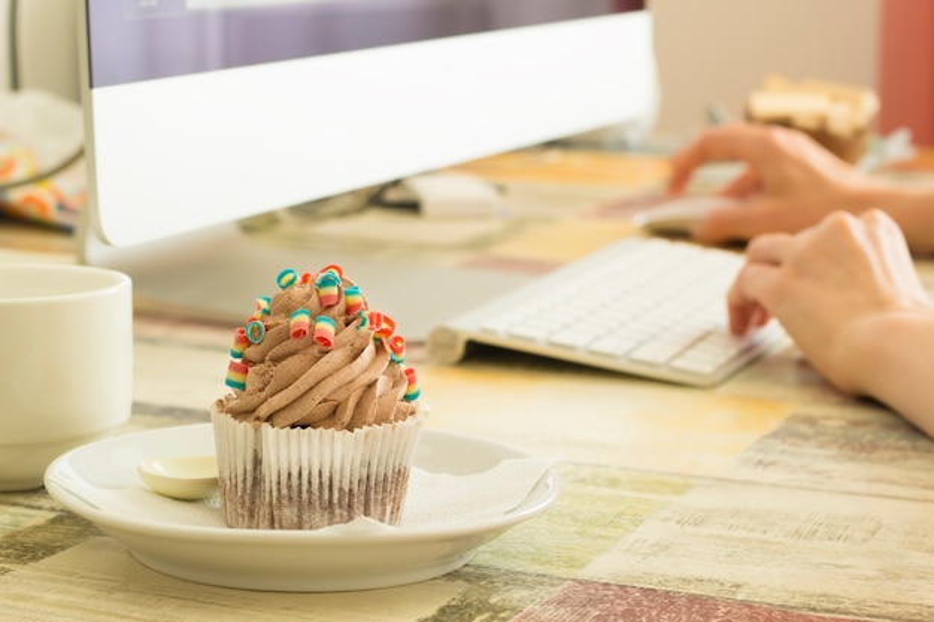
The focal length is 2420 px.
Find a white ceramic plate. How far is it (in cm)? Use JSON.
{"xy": [269, 545], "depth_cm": 76.9}
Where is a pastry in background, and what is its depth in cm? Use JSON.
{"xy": [818, 112], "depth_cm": 166.5}
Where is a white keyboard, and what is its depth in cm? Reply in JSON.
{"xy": [622, 315], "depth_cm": 114.5}
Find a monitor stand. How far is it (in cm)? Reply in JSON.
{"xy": [255, 267], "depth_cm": 124.4}
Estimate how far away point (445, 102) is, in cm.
119.0
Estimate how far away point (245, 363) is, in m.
0.814
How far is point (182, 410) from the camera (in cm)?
100.1
